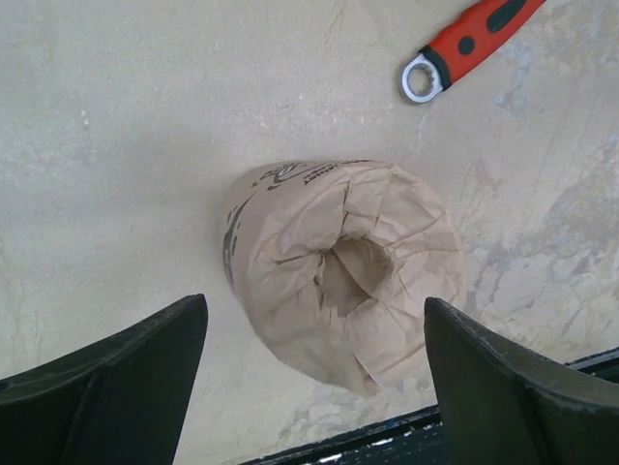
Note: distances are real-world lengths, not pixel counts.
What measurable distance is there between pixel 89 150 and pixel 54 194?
33 mm

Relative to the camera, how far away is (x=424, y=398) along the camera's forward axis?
1.152 ft

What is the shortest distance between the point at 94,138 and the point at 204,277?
0.109 meters

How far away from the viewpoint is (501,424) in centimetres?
8.0

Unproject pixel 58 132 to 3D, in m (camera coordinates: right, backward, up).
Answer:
(-0.146, -0.252, 0.058)

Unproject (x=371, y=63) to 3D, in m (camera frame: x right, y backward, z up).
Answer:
(0.044, -0.288, 0.117)

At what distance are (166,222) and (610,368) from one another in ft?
1.432

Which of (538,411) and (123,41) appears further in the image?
(123,41)

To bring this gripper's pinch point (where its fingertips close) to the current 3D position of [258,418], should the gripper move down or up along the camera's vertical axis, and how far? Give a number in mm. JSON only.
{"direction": "down", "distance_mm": 115}

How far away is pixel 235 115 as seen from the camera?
0.896 feet

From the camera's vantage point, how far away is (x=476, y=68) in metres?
0.307

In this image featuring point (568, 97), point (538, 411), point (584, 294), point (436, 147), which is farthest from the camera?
point (584, 294)

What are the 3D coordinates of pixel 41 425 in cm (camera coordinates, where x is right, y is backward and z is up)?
(-4.1, -6.5, -2.9)

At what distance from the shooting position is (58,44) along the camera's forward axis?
24.3cm

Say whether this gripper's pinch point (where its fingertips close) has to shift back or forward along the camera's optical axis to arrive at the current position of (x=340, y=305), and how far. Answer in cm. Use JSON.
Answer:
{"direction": "forward", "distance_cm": 4.2}

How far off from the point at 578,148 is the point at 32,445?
0.405 meters

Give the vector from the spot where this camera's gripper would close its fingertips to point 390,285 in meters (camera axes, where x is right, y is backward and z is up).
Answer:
(0.035, -0.041, 0.001)

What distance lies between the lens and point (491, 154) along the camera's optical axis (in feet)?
1.062

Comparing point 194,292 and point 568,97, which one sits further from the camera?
point 568,97

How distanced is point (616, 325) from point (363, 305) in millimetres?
352

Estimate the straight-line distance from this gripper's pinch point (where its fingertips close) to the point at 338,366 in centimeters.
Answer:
4.6

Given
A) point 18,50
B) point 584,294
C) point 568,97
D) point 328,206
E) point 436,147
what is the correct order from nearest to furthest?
1. point 328,206
2. point 18,50
3. point 436,147
4. point 568,97
5. point 584,294

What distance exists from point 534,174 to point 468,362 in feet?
0.963

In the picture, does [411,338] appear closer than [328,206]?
No

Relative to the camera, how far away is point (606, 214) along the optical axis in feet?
1.197

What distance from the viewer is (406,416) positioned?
0.349m

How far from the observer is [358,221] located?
0.584ft
